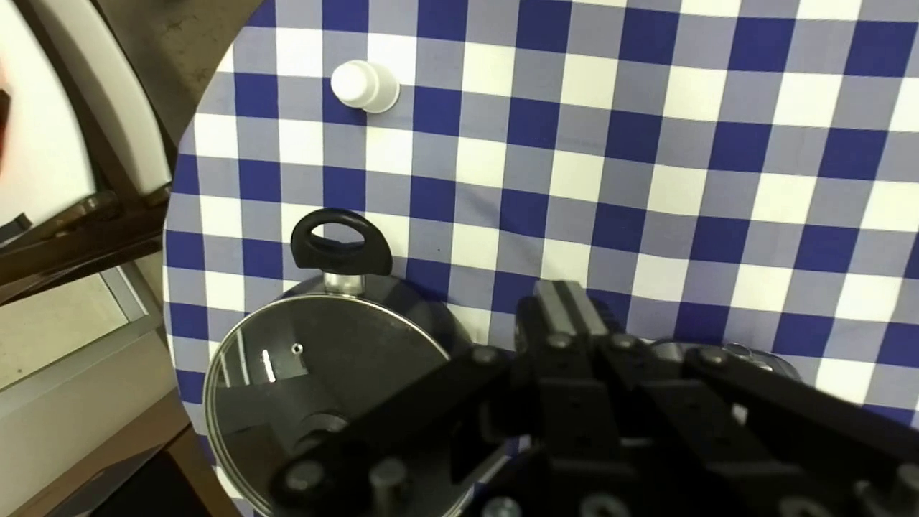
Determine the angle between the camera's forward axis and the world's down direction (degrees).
18 deg
